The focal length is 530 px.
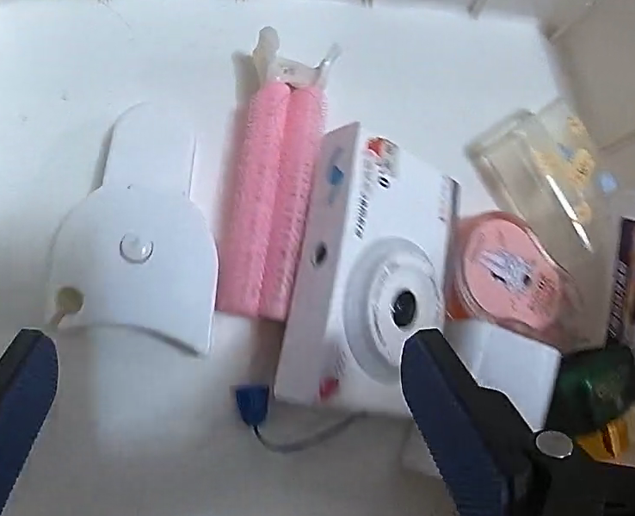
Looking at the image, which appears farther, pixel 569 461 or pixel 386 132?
pixel 386 132

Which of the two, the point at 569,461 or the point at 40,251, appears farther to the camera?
the point at 40,251

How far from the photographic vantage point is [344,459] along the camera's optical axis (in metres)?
0.181

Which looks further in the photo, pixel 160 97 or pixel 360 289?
pixel 160 97

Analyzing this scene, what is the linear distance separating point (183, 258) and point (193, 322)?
0.066 ft

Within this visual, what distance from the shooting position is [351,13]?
0.708ft

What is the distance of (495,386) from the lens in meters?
0.174

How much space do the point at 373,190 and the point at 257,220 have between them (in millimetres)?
38

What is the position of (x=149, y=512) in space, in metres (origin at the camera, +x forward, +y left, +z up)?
(0.160, 0.053, -0.089)

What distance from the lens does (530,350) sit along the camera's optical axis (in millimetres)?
180

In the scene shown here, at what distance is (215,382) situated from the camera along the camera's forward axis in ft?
0.573

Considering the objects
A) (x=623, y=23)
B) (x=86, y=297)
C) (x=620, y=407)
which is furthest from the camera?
(x=623, y=23)

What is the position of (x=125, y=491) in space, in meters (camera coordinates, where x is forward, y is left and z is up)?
(0.159, 0.061, -0.081)

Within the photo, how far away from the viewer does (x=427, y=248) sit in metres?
0.178

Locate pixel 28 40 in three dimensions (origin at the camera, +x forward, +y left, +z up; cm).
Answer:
(17.5, 11.3, 8.6)

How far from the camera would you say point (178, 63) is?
0.191m

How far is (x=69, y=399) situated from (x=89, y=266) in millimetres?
48

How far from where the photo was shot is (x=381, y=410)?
0.162m

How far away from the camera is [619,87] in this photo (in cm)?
21.9

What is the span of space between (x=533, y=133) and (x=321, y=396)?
0.437 ft

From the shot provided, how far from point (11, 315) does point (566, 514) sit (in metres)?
0.170

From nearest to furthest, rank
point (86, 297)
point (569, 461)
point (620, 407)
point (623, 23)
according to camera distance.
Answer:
1. point (569, 461)
2. point (86, 297)
3. point (620, 407)
4. point (623, 23)

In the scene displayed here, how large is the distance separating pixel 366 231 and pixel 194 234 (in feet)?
0.176
